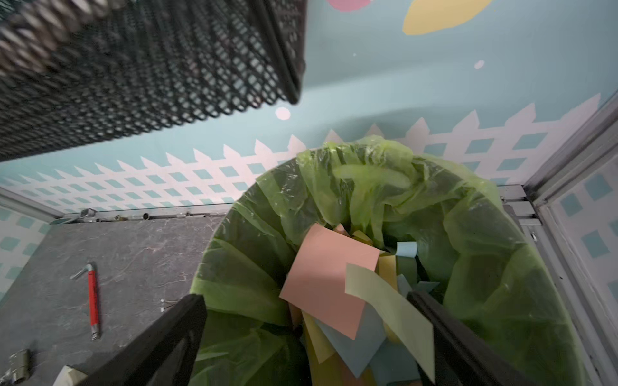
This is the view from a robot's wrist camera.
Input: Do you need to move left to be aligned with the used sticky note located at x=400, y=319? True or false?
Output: false
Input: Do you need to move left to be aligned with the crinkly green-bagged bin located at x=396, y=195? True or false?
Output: false
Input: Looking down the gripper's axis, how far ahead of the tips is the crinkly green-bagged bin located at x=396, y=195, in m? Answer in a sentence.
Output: The approach-axis offset between the TCP and the crinkly green-bagged bin located at x=396, y=195 is 0.092 m.
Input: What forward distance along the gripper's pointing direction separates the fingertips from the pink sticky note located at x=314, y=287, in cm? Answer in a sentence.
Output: In the pointing direction, the distance still to close between the jaws and the pink sticky note located at x=314, y=287 is 8.3 cm.
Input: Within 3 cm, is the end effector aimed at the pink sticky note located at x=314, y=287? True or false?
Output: false
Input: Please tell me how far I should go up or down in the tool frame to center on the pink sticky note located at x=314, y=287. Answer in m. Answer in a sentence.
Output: The up/down offset of the pink sticky note located at x=314, y=287 from the tool axis, in the gripper's own frame, is 0.085 m down.
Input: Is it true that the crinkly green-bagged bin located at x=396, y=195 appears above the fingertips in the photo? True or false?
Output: True.
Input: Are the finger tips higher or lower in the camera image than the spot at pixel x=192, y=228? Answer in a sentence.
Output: The finger tips are lower in the camera image.
